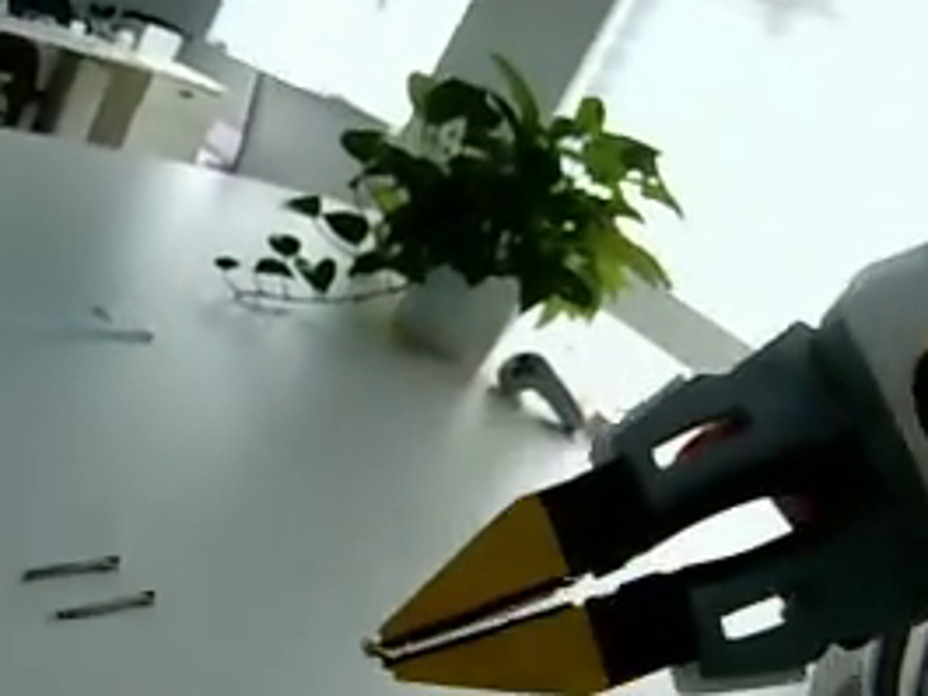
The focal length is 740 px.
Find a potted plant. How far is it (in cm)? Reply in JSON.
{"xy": [492, 211], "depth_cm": 79.3}
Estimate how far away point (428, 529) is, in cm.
51.7
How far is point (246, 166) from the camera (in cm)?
159.8
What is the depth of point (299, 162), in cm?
168.0
